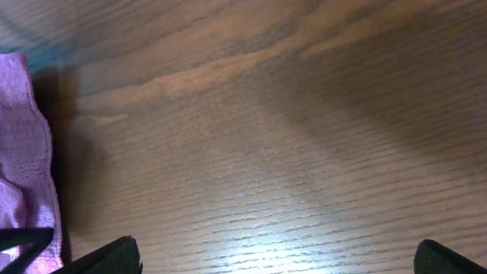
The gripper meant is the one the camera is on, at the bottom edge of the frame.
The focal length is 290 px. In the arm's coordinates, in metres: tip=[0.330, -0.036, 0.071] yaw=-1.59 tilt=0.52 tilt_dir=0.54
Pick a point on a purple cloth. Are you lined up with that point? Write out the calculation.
Purple cloth: at (25, 191)
Spot straight below the gripper: (313, 214)
Gap right in the image: about -0.242 m
Gap up in the image: about 0.003 m
Image right, in the arm's axes = (cos(yaw), sin(yaw)) = (cos(-1.59), sin(-1.59)) = (-0.019, -1.000)
Image up, in the arm's axes = (-sin(yaw), cos(yaw)) = (1.000, -0.019)
Move = gap right * image right + gap up * image up = -0.242 * (-0.019, -1.000) + 0.003 * (1.000, -0.019) = (0.008, 0.242) m
Goal = tip + move = (0.330, -0.036) + (0.008, 0.242) = (0.338, 0.206) m
Distance to move = sqrt(0.008^2 + 0.242^2) = 0.242 m
Lined up (within 0.02 m)? 0.242 >= 0.02, so no
